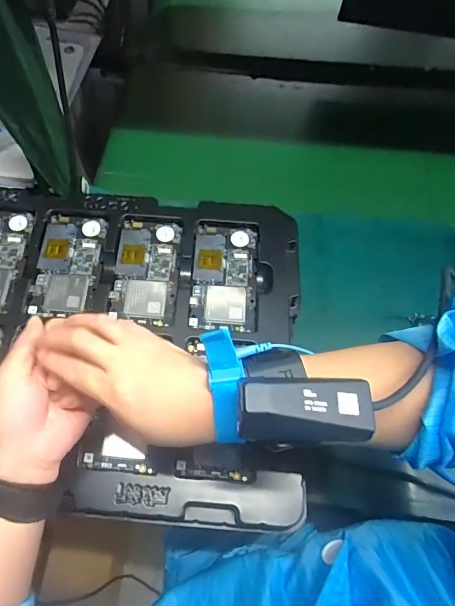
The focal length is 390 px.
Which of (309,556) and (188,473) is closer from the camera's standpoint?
(309,556)

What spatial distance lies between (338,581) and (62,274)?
359 mm

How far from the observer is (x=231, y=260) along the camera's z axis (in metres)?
0.428

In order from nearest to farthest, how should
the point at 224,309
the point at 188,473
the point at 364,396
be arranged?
1. the point at 364,396
2. the point at 188,473
3. the point at 224,309

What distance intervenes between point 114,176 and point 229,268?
0.839ft

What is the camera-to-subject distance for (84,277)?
0.402 m

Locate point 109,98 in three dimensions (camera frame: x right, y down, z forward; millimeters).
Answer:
(-206, -345, 689)

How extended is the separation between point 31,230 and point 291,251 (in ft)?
0.949

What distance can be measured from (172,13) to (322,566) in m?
0.974

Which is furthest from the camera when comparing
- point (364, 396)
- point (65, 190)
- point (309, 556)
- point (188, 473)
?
point (65, 190)

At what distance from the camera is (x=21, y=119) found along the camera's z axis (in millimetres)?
384

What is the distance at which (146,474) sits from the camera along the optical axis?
0.318 meters

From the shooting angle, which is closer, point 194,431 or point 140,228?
point 194,431

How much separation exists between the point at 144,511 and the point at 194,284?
224 millimetres

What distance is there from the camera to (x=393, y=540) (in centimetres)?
26.0

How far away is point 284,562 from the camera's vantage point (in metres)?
0.262

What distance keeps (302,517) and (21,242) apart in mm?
391

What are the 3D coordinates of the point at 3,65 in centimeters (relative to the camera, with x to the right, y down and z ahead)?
(-20.0, -20.7, 34.9)

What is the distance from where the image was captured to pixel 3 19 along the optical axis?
328 mm

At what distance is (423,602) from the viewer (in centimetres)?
21.2

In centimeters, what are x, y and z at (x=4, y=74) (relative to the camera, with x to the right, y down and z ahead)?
(-20.2, -20.3, 35.5)

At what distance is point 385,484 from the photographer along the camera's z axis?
37.4 cm
